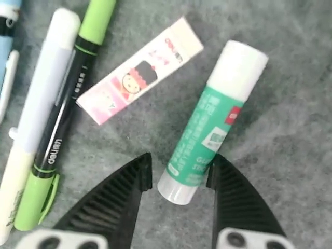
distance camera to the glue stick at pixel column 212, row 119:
4.1in
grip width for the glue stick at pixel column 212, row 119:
0.7in
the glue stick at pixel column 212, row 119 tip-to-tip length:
3.2in
